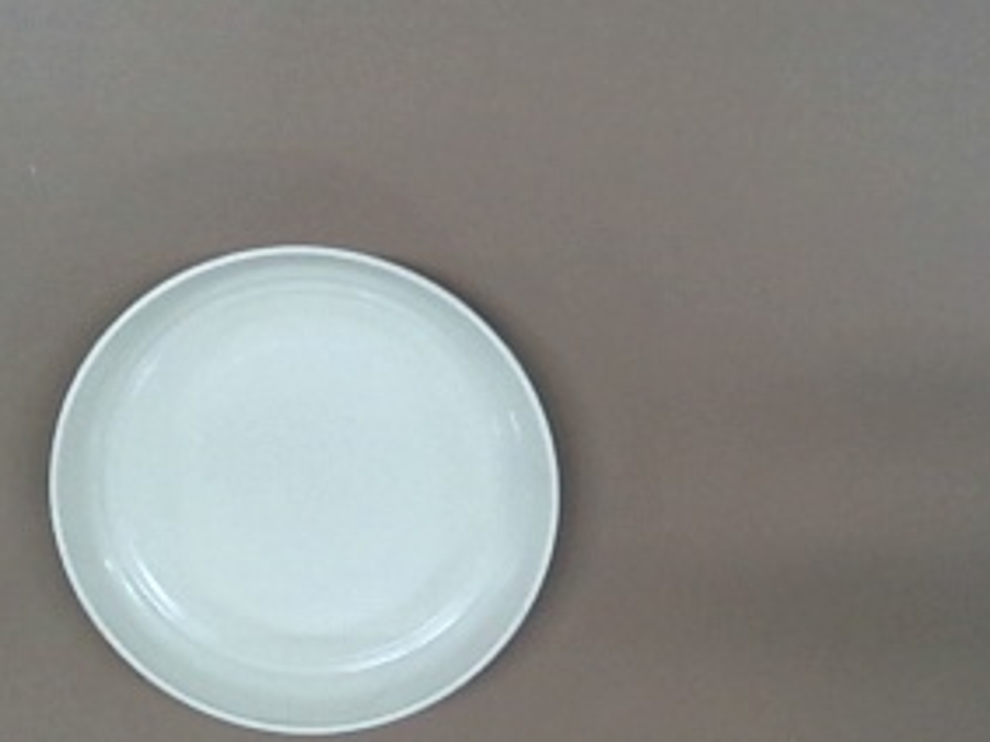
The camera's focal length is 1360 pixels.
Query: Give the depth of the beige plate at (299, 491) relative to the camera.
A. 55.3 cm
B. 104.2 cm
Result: A
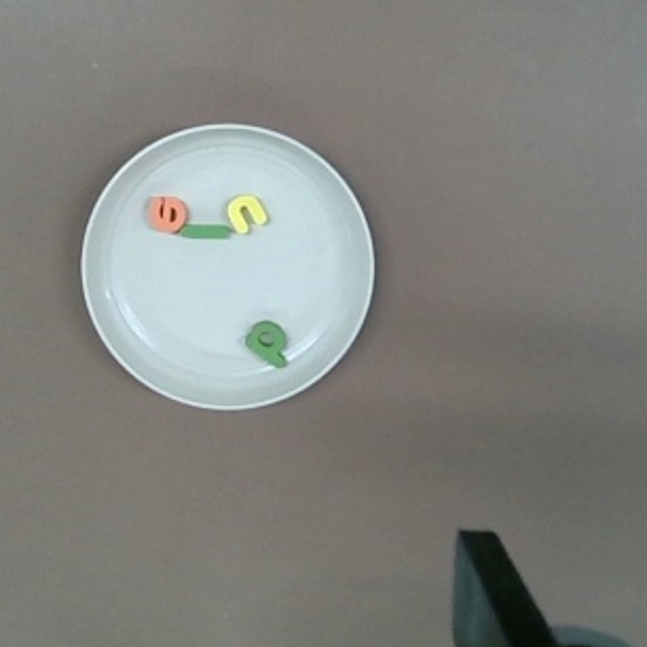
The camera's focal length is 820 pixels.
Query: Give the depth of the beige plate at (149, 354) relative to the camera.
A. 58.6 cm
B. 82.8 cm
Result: A
